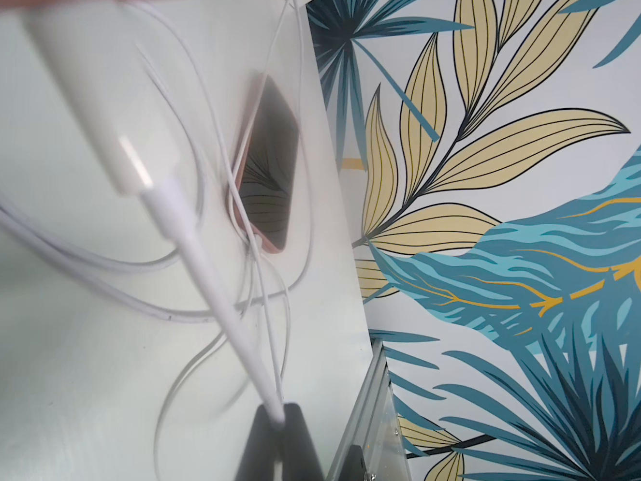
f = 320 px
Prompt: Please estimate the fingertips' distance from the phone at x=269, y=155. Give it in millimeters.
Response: 233 mm.

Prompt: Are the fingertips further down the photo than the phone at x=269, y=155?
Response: Yes.

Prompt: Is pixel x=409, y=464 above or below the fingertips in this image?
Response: Below.

